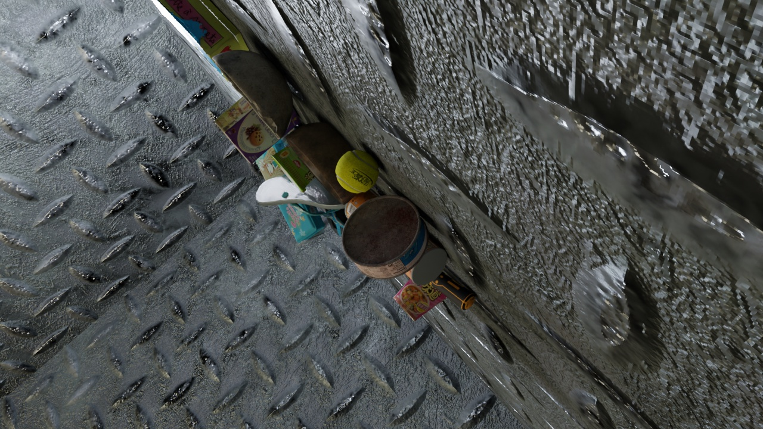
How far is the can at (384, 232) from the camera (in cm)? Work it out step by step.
Edges: (341, 238), (427, 238)
True size parallel to the image plane ≈ 13.4 cm
Apparent size = 427 − 341 = 86 px
Focal length ≈ 550 px
Depth = focal length × true size / apparent size = 550 × 13.4 / 86 = 85.7 cm
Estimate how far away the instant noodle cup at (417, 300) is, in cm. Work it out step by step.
Edges: (403, 310), (431, 284)
True size parallel to the image plane ≈ 8.3 cm
Apparent size = √((431 − 403)² + (310 − 284)²) = 38 px
Depth = focal length × true size / apparent size = 550 × 8.3 / 38 = 120.1 cm
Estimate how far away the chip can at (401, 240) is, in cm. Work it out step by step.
Edges: (345, 251), (446, 251)
True size parallel to the image plane ≈ 18.2 cm
Apparent size = 446 − 345 = 101 px
Depth = focal length × true size / apparent size = 550 × 18.2 / 101 = 99.1 cm
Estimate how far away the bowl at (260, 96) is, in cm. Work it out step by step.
Edges: (218, 53), (285, 132)
True size parallel to the image plane ≈ 18.4 cm
Apparent size = √((285 − 218)² + (132 − 53)²) = 104 px
Depth = focal length × true size / apparent size = 550 × 18.4 / 104 = 97.3 cm
